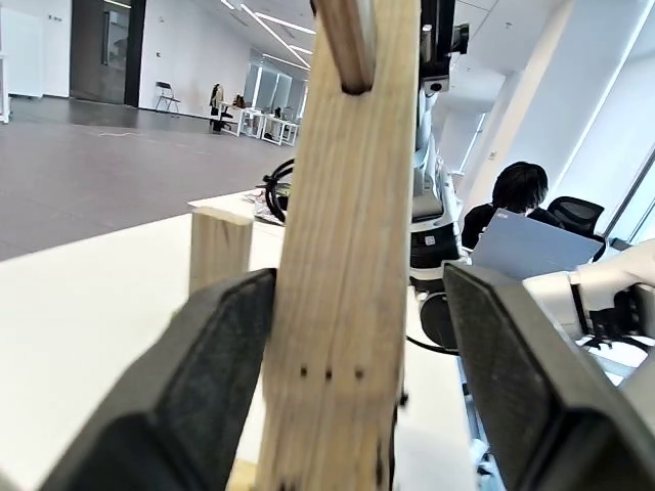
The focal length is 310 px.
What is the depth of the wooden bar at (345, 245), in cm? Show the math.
Physical size ≈ 3.7 cm
Edges: (284, 242), (408, 250)
Size in pixels = √((408 - 284)² + (250 - 242)²) = 124 px
Depth = focal length × physical size / size in pixels = 310 × 3.7 / 124 = 9.2 cm
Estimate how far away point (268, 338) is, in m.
0.090
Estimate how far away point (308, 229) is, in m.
0.093
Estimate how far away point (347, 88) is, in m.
0.100
